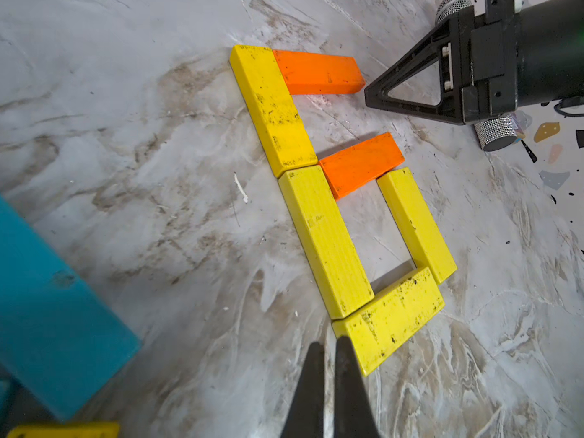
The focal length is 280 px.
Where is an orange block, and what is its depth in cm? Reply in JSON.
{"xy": [359, 164], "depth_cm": 21.5}
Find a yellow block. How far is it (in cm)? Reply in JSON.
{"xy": [267, 96], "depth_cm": 18.9}
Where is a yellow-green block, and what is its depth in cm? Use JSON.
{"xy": [409, 210], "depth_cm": 22.6}
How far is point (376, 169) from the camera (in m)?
0.223
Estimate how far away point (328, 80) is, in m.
0.230
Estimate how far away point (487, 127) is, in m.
0.357
